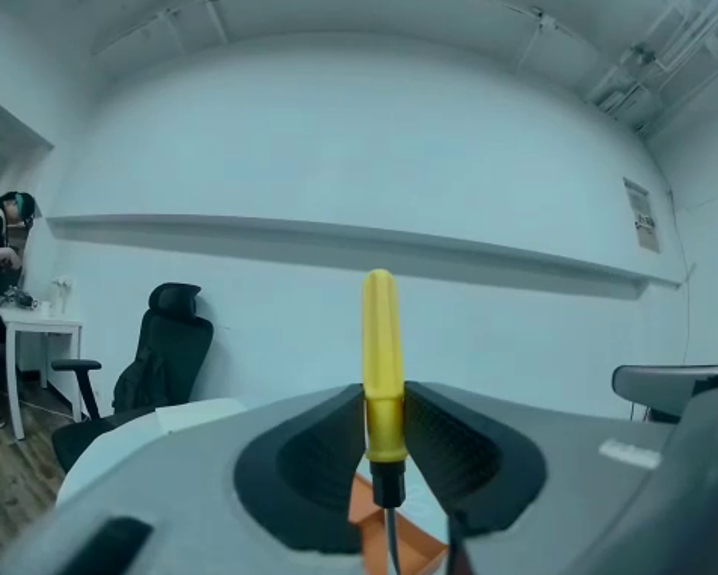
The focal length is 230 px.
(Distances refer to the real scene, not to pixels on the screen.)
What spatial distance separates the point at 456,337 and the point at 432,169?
807 millimetres

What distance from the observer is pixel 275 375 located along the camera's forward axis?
1007 millimetres

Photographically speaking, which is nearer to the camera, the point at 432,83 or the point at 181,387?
the point at 181,387

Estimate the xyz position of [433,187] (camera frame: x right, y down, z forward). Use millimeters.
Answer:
(338, -455, 948)

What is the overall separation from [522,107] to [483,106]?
335mm

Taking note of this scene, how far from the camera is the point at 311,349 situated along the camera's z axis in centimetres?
101.9

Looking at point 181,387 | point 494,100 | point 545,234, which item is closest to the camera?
point 181,387

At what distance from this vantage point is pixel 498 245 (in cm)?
91.7

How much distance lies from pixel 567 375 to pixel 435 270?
40.29 inches

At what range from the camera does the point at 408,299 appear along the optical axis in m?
1.043

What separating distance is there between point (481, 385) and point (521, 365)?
0.812 feet

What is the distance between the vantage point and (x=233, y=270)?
107.0cm

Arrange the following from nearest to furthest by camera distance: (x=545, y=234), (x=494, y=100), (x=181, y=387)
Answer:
(x=181, y=387), (x=545, y=234), (x=494, y=100)

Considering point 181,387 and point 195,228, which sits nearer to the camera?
point 181,387

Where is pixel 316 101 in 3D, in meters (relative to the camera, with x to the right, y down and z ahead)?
(-0.249, -1.009, 1.018)

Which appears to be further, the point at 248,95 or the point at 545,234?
the point at 248,95

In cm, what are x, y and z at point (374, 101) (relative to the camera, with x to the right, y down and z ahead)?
(7.4, -100.6, 101.4)

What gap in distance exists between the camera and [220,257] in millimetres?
1079

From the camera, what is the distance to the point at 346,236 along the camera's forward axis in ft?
3.428

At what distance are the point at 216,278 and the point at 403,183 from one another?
40.44 inches

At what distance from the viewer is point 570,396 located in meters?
0.956

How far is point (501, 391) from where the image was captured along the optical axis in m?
0.975

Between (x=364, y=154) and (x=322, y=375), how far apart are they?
1.043 meters
